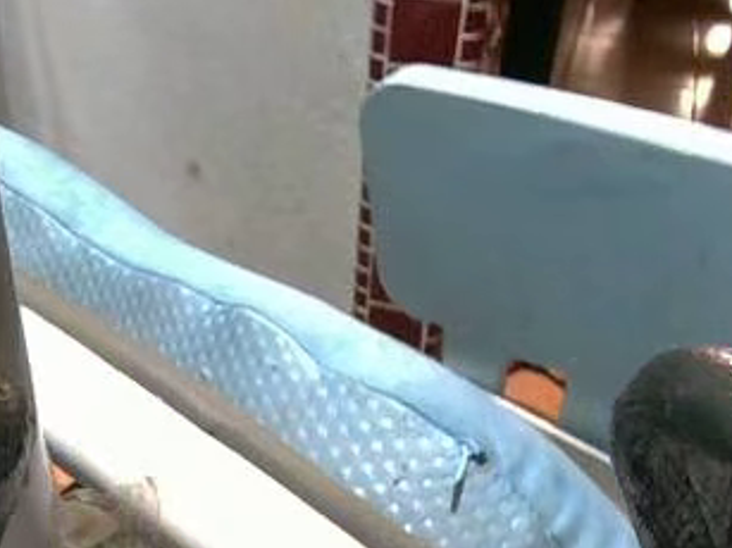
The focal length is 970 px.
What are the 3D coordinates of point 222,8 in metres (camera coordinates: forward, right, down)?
(0.724, -0.109, -0.197)

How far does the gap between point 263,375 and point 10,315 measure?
16.0 cm

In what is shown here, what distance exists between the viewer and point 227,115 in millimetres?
770

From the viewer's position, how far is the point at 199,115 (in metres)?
0.777

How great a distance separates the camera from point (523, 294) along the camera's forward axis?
0.599 metres

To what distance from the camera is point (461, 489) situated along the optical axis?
244mm

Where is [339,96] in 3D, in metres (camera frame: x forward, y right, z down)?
(0.728, -0.022, -0.130)

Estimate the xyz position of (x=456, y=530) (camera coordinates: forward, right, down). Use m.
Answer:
(0.239, 0.022, 0.064)

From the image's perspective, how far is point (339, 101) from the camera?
2.396 feet

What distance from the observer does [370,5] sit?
0.681 m

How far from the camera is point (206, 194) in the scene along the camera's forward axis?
812 millimetres

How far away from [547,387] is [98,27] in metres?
0.444

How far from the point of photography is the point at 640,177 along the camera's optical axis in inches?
20.33

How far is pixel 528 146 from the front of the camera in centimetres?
54.4

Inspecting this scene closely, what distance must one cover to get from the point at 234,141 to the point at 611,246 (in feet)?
1.135
